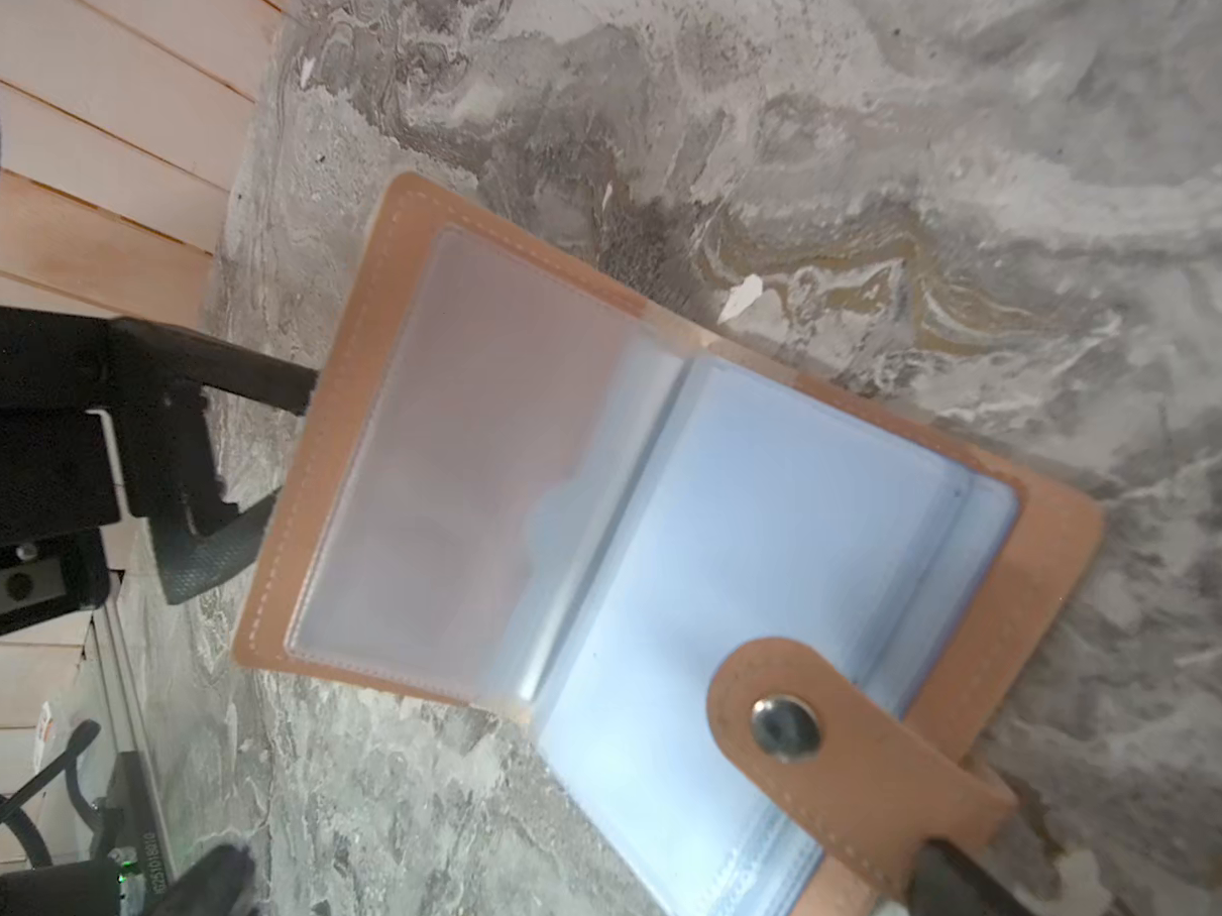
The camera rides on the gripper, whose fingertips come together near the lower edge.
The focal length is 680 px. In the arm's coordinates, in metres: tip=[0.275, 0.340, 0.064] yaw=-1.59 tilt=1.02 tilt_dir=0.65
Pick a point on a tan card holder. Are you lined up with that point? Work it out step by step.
Tan card holder: pixel (419, 587)
Where the gripper would land if lowered straight down: (758, 839)
Gap right in the image ~ -0.053 m
Gap up in the image ~ 0.044 m
Image right, in the arm's axes = (cos(yaw), sin(yaw)) = (cos(-1.59), sin(-1.59)) = (-0.019, -1.000)
Image up, in the arm's axes = (-sin(yaw), cos(yaw)) = (1.000, -0.019)
Move = gap right * image right + gap up * image up = -0.053 * (-0.019, -1.000) + 0.044 * (1.000, -0.019) = (0.045, 0.052) m
Target = tip + move = (0.275, 0.340) + (0.045, 0.052) = (0.320, 0.392) m
Length of the move = sqrt(0.045**2 + 0.052**2) = 0.069 m
Lined up (within 0.02 m)? 0.069 >= 0.02, so no
